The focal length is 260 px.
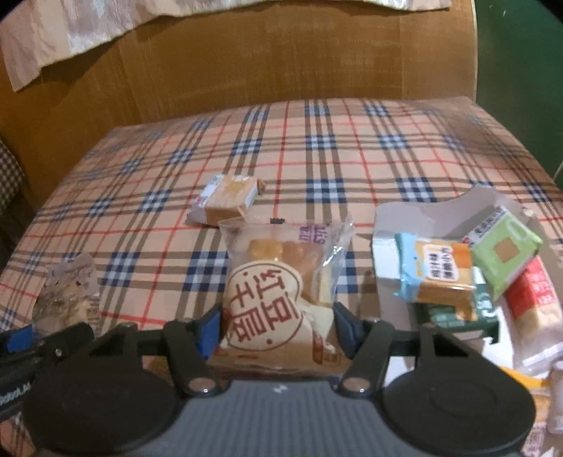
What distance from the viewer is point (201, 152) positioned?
13.49 inches

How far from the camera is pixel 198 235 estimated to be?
238mm

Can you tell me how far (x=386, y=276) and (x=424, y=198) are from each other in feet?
0.366

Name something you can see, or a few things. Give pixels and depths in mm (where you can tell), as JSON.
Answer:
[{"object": "clear bread packet", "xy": [277, 281]}, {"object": "blue packet", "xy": [439, 270], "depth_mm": 139}, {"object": "small tan wrapped cake", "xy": [227, 200], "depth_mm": 232}, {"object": "torn white cardboard box", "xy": [439, 210], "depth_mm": 189}, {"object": "plaid cloth", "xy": [316, 158], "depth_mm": 299}]

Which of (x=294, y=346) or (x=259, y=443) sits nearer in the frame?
(x=259, y=443)

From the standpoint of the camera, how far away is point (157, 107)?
0.578 metres

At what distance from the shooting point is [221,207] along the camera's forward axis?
22.9 centimetres

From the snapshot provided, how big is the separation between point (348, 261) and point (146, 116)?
68.1 centimetres

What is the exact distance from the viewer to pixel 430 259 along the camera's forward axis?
0.477ft

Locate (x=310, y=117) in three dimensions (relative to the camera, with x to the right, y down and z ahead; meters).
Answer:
(0.046, -0.195, 0.365)

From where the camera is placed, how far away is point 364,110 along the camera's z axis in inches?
14.56

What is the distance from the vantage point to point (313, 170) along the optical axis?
0.933 ft

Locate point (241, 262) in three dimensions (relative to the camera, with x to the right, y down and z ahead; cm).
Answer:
(-1.9, 0.8, 13.0)

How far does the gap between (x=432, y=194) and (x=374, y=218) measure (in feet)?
0.307

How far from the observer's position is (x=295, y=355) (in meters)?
0.105

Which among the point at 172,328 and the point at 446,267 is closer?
the point at 172,328

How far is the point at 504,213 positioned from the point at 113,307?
1.113 feet

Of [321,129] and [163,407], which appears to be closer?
[163,407]
